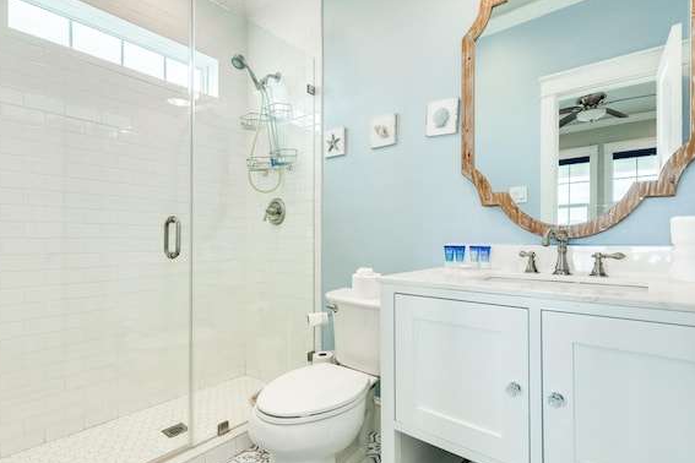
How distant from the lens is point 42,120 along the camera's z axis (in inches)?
74.2

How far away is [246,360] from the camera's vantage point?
2480 mm

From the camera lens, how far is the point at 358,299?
169 centimetres

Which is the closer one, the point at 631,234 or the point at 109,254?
the point at 631,234

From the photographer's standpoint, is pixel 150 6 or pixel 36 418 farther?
pixel 150 6

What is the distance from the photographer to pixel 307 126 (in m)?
2.33

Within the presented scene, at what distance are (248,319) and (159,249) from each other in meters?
0.67

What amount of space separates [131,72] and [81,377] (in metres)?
1.62

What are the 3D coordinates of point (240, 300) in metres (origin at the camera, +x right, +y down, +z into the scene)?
(-0.66, 0.43, 2.44)

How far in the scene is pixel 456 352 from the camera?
1.16 m

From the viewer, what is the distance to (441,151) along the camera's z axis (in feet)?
5.76

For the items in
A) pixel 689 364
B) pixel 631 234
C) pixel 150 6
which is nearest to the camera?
pixel 689 364

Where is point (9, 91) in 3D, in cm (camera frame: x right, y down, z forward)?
(-151, -63, 180)

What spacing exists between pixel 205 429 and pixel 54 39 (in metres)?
2.00

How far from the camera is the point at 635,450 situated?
35.2 inches

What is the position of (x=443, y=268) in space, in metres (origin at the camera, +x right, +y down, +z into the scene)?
(0.41, 0.16, 1.67)

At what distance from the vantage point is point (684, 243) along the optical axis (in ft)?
3.73

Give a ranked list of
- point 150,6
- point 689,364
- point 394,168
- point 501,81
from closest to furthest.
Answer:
point 689,364 → point 501,81 → point 394,168 → point 150,6

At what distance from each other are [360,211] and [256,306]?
0.95 meters

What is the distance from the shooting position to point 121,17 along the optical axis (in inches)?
85.5

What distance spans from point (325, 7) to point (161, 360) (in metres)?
2.20

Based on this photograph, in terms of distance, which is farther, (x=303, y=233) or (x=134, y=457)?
(x=303, y=233)

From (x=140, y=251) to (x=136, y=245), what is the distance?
0.04m
